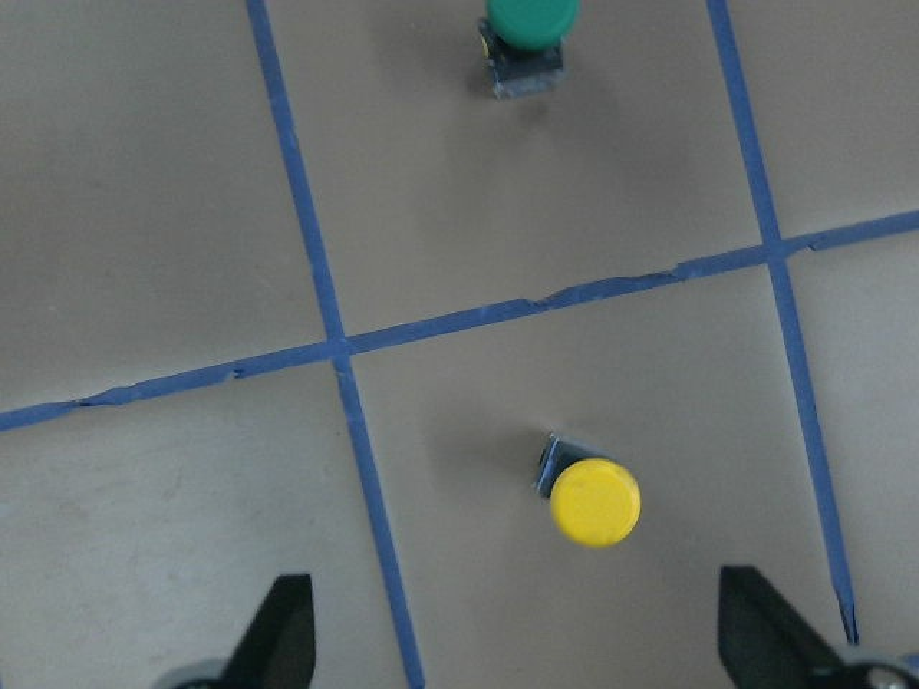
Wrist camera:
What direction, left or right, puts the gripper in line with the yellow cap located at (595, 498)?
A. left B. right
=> B. right
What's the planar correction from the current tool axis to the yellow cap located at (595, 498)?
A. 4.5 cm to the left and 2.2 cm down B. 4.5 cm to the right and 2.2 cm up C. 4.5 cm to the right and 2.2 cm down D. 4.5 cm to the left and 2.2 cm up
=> C. 4.5 cm to the right and 2.2 cm down
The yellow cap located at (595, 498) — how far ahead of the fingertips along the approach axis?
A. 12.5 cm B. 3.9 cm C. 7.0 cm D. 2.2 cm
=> A. 12.5 cm
